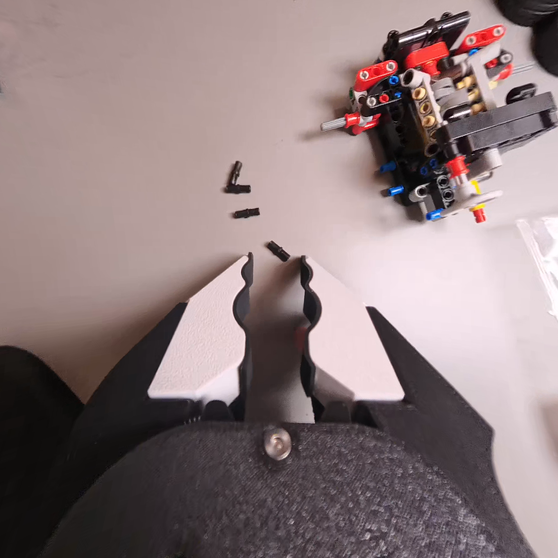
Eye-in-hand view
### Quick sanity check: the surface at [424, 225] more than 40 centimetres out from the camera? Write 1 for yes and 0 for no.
0

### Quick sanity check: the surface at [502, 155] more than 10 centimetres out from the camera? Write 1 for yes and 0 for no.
1

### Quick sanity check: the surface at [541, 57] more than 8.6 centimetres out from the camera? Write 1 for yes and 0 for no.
1

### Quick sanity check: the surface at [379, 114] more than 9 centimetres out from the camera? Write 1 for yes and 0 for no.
1

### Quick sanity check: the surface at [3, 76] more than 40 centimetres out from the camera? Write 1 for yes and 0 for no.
0

